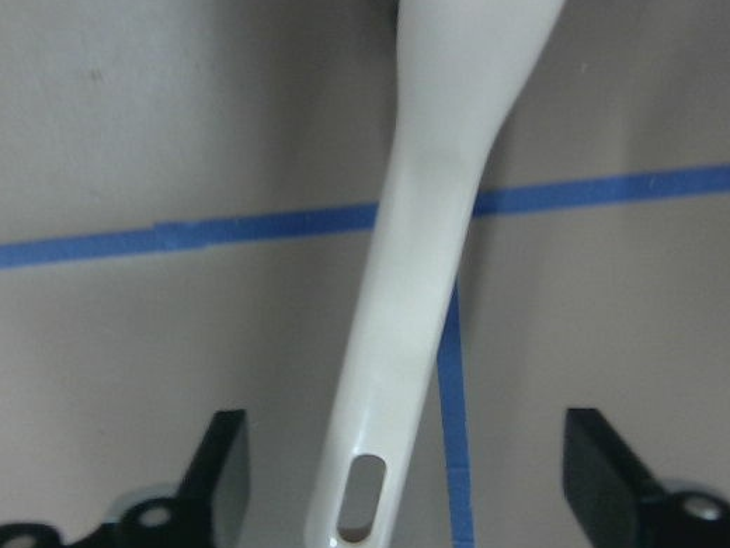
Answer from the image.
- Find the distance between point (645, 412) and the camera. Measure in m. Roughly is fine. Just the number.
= 0.27
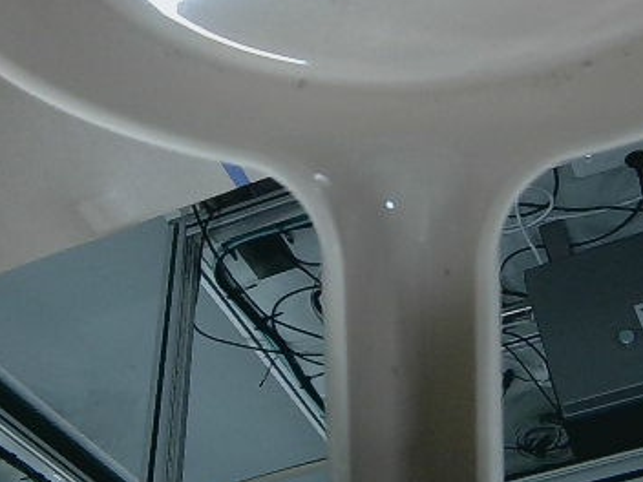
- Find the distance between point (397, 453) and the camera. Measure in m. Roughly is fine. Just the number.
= 0.14
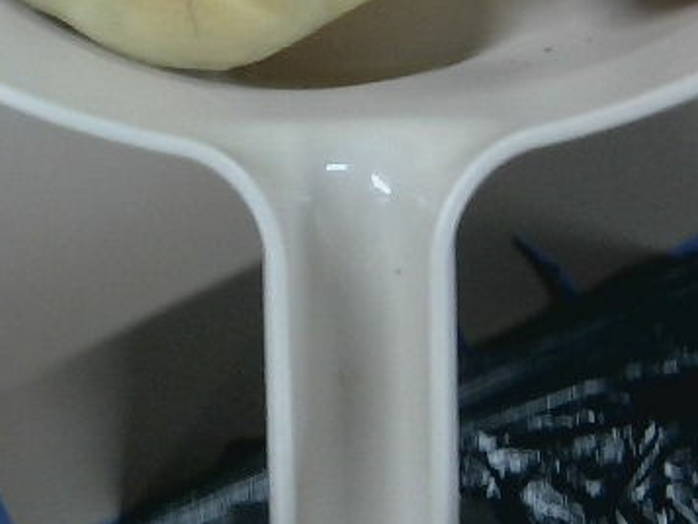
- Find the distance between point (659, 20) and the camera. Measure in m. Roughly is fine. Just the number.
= 0.19
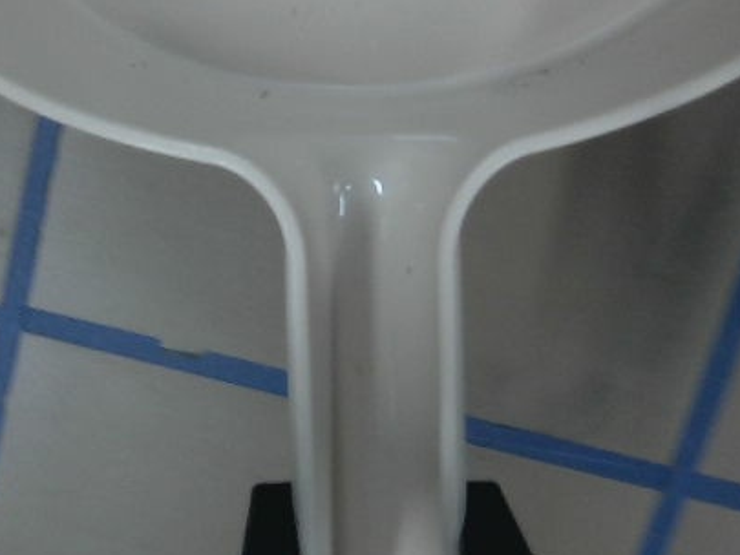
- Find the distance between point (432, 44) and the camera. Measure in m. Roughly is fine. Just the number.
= 0.19
